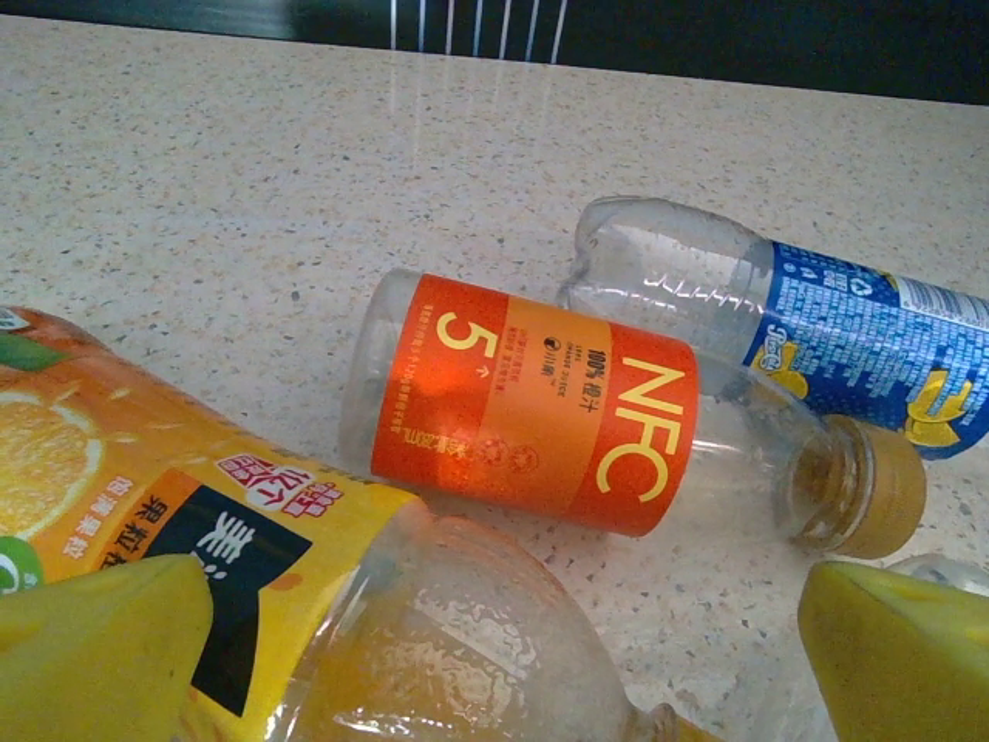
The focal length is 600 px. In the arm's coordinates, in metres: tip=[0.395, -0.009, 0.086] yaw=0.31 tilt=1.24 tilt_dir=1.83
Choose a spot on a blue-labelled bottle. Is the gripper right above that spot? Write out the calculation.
Blue-labelled bottle: at (873, 347)
Spot straight below the gripper: (486, 637)
Error right in the image ~ 0.117 m
Error up in the image ~ 0.092 m
Image right, in the arm's axes = (cos(yaw), sin(yaw)) = (cos(0.31), sin(0.31)) = (0.952, 0.305)
Image up, in the arm's axes = (-sin(yaw), cos(yaw)) = (-0.305, 0.952)
Move = error right * image right + error up * image up = 0.117 * (0.952, 0.305) + 0.092 * (-0.305, 0.952) = (0.083, 0.123) m
New position = tip + move = (0.395, -0.009) + (0.083, 0.123) = (0.478, 0.114) m
Length of the move = sqrt(0.083**2 + 0.123**2) = 0.148 m
Lined up (within 0.02 m)? 0.148 >= 0.02, so no
